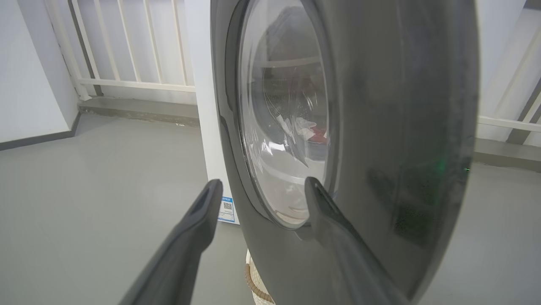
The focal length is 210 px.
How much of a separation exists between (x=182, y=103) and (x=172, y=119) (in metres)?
0.182

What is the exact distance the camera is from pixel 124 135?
4.477 feet

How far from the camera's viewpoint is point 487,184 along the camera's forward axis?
1003 millimetres

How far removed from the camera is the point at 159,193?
2.819ft

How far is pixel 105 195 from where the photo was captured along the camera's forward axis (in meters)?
0.842

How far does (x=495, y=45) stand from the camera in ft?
3.323

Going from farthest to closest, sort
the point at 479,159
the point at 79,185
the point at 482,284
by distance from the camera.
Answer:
the point at 479,159, the point at 79,185, the point at 482,284

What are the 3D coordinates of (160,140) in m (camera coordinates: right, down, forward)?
(-0.700, -0.147, 1.290)

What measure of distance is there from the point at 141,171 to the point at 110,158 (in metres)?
0.270

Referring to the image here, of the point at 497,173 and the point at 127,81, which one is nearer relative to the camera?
the point at 497,173

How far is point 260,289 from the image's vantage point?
0.408 metres

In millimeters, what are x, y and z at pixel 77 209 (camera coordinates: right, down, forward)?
(-754, 175, 768)

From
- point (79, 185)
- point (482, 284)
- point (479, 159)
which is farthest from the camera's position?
point (479, 159)

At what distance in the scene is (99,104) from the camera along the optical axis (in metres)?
1.551

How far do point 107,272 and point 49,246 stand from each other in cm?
25.6

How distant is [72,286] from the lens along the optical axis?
52.5cm

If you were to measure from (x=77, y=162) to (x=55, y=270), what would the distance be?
2.370ft

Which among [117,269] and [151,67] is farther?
[151,67]

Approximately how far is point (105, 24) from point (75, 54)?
36.2 centimetres

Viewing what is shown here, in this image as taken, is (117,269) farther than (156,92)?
No

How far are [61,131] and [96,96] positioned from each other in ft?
1.741

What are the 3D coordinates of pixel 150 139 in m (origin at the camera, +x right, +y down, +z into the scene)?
(-0.778, -0.158, 1.308)

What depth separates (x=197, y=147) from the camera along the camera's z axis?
1.212 m
